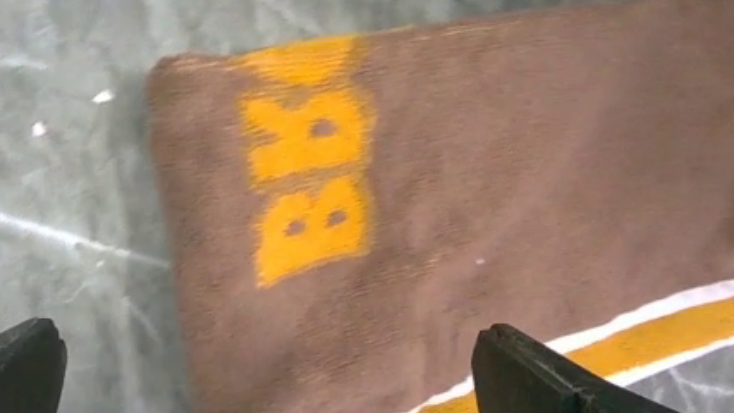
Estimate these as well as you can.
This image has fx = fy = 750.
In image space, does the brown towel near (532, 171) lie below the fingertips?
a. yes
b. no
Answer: b
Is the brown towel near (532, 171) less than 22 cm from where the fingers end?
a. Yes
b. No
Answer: a
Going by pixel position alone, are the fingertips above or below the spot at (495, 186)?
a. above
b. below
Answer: b
